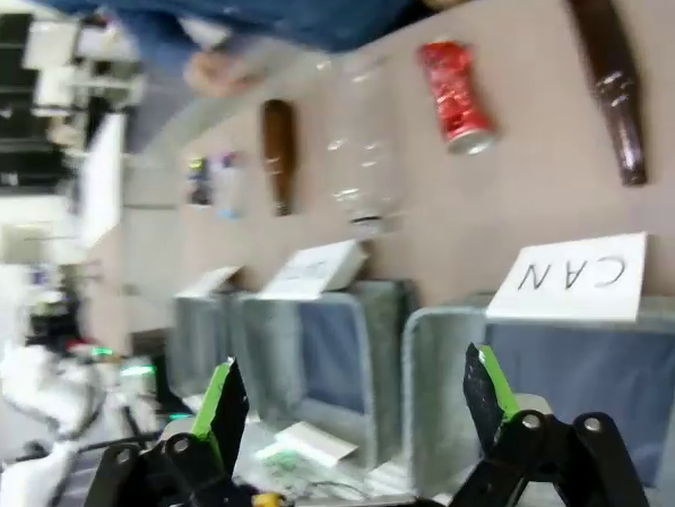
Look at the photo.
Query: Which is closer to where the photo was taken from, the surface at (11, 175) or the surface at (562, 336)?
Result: The surface at (562, 336)
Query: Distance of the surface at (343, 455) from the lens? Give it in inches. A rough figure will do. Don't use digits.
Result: Nineteen inches
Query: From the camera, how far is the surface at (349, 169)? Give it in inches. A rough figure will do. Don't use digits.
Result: Twenty-three inches
